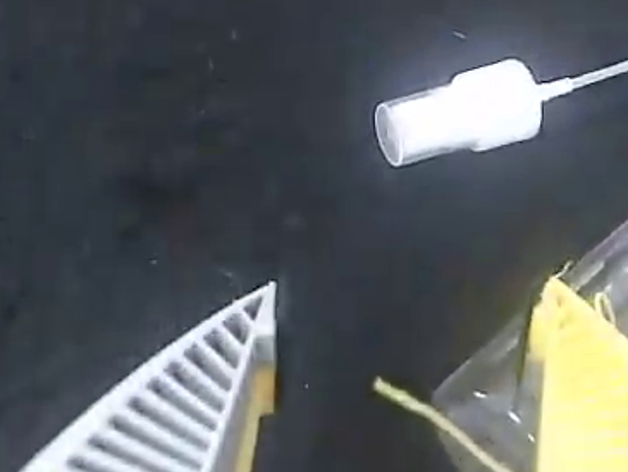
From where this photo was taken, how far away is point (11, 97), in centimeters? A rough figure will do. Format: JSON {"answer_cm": 22}
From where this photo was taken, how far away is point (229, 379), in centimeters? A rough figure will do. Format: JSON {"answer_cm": 11}
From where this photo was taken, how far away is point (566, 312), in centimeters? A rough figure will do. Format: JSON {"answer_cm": 13}
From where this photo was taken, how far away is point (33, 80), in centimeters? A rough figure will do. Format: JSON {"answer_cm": 23}
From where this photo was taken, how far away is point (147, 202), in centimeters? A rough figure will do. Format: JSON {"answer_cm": 21}
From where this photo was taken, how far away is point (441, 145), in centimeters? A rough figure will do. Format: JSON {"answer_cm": 22}
